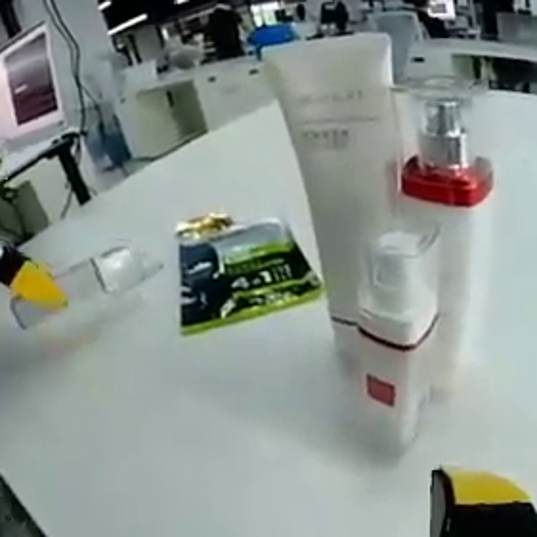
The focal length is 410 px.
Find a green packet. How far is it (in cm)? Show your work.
Pixel: (249, 272)
Opposite edges: (182, 280), (299, 249)
Size in the image = √((299 − 182)² + (280 − 249)²) = 121 px
True size ≈ 11.3 cm
Distance = focal length × true size / size in the image = 410 × 11.3 / 121 = 38.3 cm
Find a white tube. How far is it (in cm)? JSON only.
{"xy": [329, 83], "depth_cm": 15.8}
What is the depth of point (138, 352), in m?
0.32
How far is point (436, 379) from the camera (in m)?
0.20
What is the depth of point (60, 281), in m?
0.33
